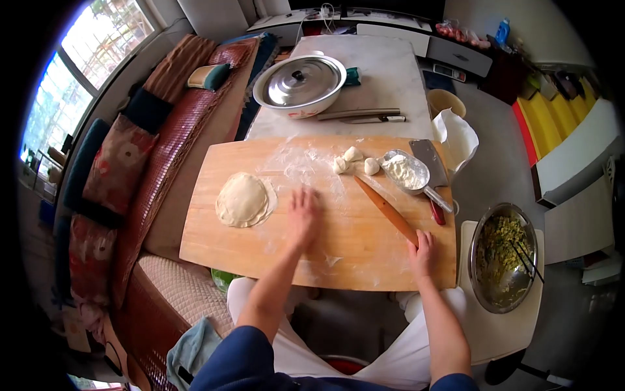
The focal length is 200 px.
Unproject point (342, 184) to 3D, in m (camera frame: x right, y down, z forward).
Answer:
(0.056, -0.060, 0.612)

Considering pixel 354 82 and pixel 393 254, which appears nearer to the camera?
pixel 393 254

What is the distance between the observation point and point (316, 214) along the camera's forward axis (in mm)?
569

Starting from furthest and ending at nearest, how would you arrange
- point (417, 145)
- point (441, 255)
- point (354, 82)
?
point (354, 82) > point (417, 145) > point (441, 255)

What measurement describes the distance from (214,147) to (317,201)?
53.8 centimetres

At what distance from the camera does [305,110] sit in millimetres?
662

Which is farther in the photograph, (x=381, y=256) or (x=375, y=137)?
(x=375, y=137)

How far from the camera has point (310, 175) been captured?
0.638 metres

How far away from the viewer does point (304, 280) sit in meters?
0.520

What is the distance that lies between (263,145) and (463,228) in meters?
0.767

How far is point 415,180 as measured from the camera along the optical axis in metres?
0.567

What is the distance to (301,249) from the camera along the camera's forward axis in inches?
19.34

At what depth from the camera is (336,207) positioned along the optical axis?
0.586 m

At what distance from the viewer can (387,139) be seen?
25.37 inches

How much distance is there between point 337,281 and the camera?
0.510 meters

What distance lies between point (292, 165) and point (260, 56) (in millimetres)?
1115

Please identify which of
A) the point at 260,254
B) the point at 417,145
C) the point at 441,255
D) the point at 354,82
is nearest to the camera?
the point at 441,255

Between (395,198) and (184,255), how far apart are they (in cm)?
75.0

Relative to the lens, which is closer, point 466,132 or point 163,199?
point 466,132

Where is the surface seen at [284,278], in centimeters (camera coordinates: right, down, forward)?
(-8.6, 16.3, 41.4)

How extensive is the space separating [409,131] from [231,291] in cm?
79.7

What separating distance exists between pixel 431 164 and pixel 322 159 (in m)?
0.359

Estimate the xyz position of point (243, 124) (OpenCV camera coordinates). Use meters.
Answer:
(-0.549, -0.549, 1.221)
